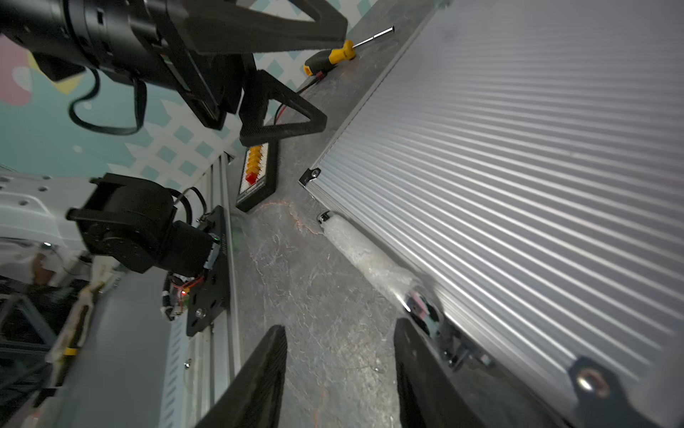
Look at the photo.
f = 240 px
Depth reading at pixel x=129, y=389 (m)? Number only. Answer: 0.331
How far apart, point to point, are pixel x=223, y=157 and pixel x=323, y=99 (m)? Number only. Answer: 0.302
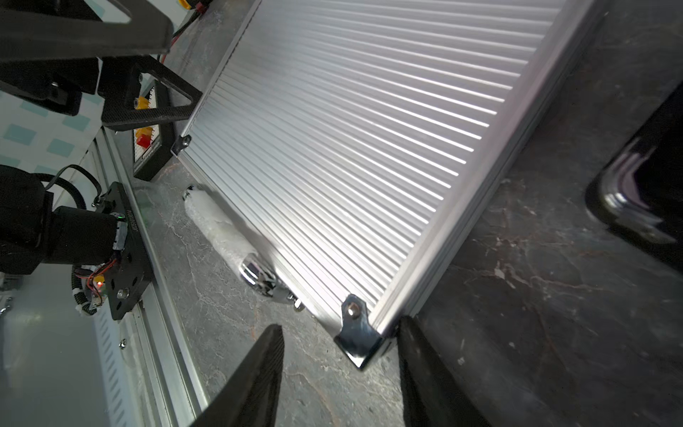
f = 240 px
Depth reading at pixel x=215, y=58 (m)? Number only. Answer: 0.330
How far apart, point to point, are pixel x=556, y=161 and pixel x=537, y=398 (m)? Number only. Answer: 0.109
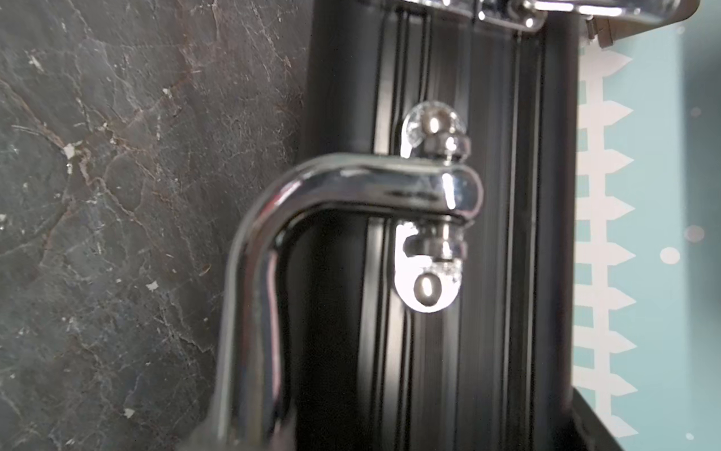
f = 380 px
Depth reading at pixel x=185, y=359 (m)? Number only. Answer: 0.206
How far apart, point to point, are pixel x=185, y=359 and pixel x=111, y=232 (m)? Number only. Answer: 0.068
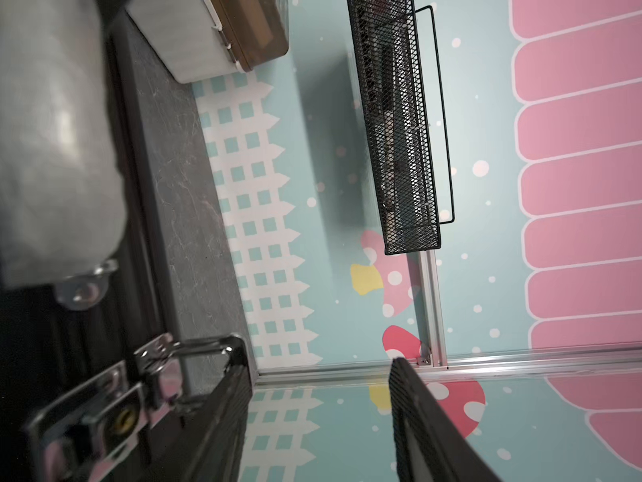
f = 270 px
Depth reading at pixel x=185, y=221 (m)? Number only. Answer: 0.463
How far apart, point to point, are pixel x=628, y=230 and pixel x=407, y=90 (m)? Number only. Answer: 0.536
